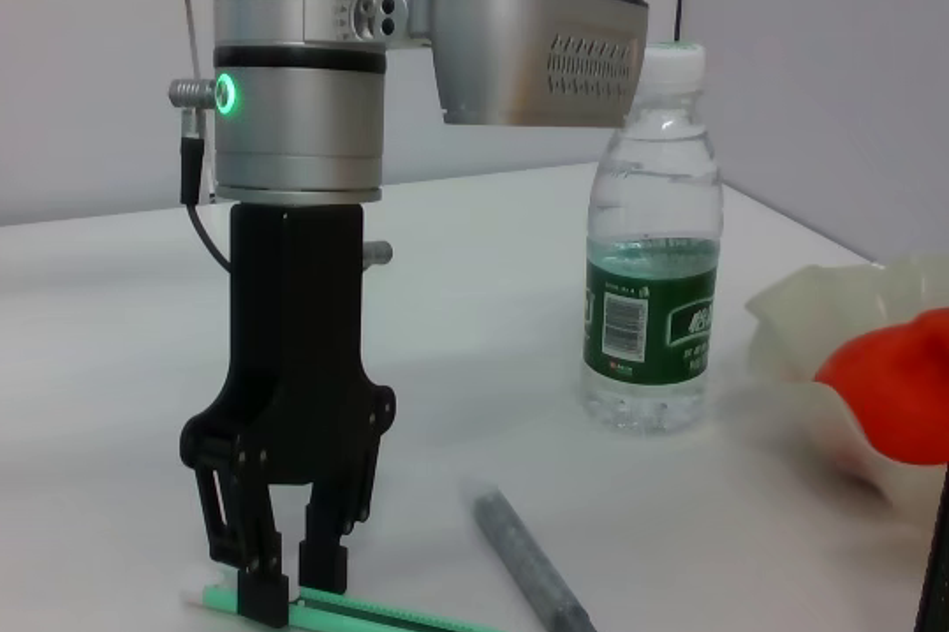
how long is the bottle Looks like 17.7 cm.
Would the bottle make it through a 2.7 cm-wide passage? No
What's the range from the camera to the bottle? Around 48.0 cm.
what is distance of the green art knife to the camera The green art knife sits about 38.8 cm away.
